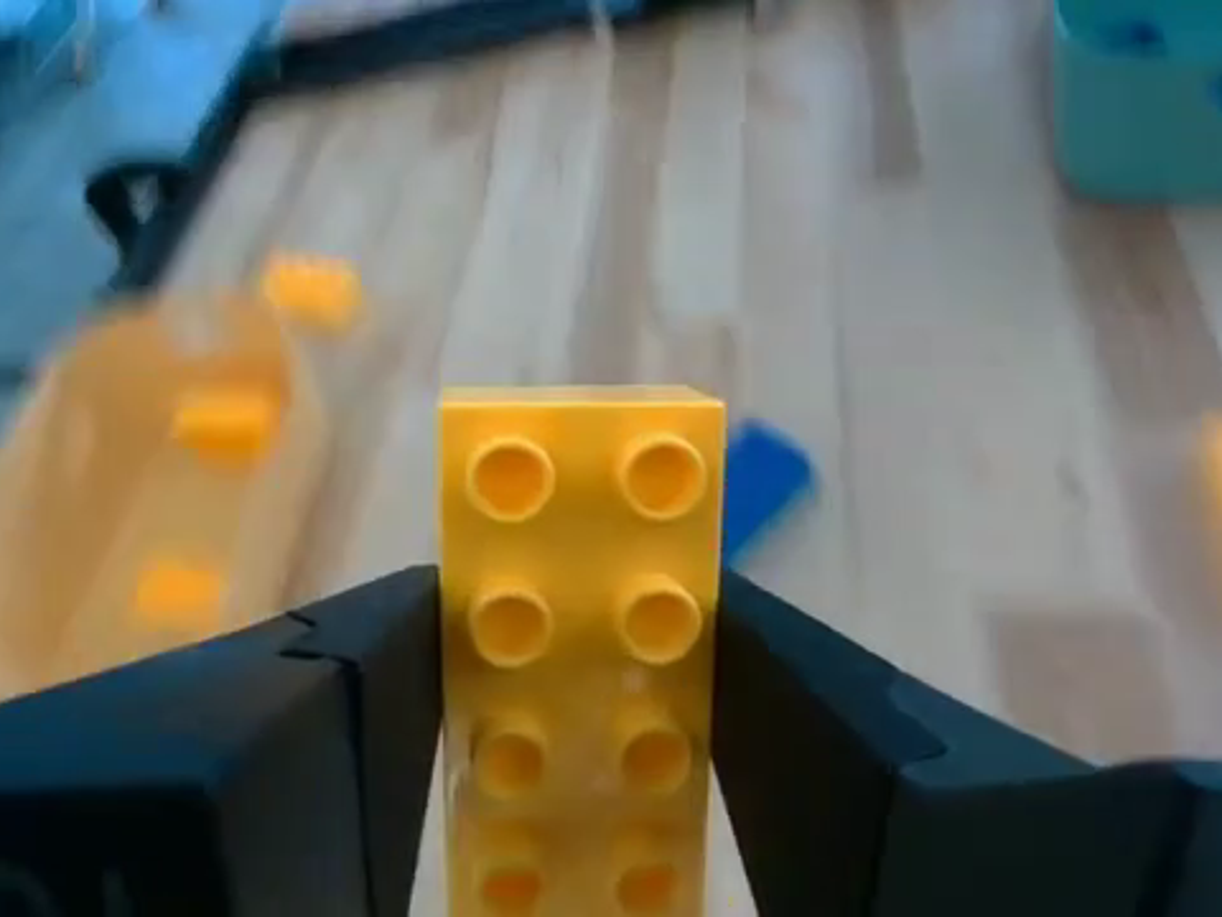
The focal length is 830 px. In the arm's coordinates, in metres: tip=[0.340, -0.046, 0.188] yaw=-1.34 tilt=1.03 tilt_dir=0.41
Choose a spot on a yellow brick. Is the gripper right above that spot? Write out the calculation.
Yellow brick: at (576, 467)
Where the gripper would land: (568, 610)
Error right in the picture ≈ 0.006 m
Error up in the picture ≈ 0.006 m
Picture right, in the arm's axes = (cos(yaw), sin(yaw)) = (cos(-1.34), sin(-1.34)) = (0.229, -0.973)
Picture up, in the arm's axes = (-sin(yaw), cos(yaw)) = (0.973, 0.229)
Move = error right · picture right + error up · picture up = 0.006 · (0.229, -0.973) + 0.006 · (0.973, 0.229) = (0.007, -0.004) m
Target = tip + move = (0.340, -0.046) + (0.007, -0.004) = (0.347, -0.050) m
Length of the move = √(0.007² + (-0.004)²) = 0.008 m
Lined up (within 0.02 m)? 0.008 < 0.02, so yes
